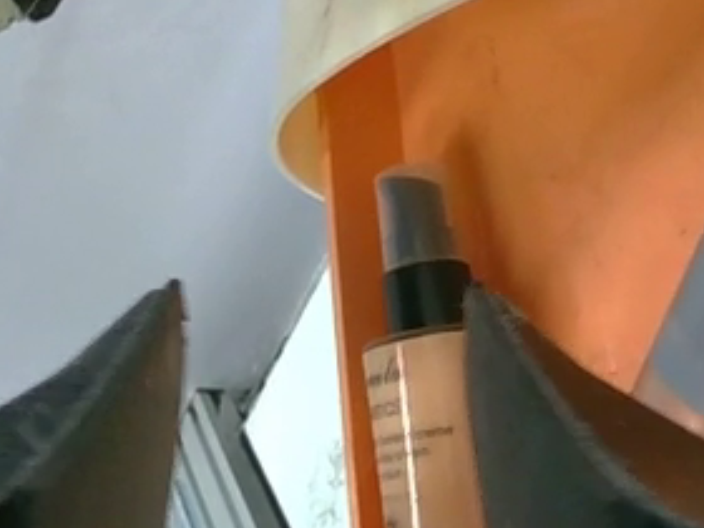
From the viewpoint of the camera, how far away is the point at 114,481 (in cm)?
10.2

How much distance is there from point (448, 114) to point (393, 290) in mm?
58

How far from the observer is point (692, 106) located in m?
0.21

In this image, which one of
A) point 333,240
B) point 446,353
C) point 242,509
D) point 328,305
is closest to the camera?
point 446,353

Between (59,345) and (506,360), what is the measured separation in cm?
59.2

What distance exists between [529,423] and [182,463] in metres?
0.68

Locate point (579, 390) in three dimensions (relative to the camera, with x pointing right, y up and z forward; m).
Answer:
(0.024, -0.013, 0.105)

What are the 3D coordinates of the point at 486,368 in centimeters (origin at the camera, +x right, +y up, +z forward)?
(1.7, -1.3, 12.9)

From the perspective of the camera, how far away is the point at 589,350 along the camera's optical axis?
230 millimetres

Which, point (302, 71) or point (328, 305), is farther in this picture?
point (328, 305)

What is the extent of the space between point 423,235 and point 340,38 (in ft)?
0.22

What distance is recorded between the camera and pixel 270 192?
65.9 cm

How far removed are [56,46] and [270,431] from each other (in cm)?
28.7

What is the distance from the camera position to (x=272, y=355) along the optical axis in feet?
2.29

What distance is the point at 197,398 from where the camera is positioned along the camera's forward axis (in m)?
0.75

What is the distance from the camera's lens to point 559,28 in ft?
0.80

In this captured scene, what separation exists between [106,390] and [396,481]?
132 mm

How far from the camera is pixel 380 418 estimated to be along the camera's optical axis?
23.7 cm

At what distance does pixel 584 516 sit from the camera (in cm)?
8.2

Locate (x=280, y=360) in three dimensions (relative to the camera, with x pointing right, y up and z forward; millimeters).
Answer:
(-48, -64, 668)

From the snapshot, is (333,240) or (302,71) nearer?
(302,71)

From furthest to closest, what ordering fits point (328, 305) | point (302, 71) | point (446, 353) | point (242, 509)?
point (242, 509) → point (328, 305) → point (446, 353) → point (302, 71)
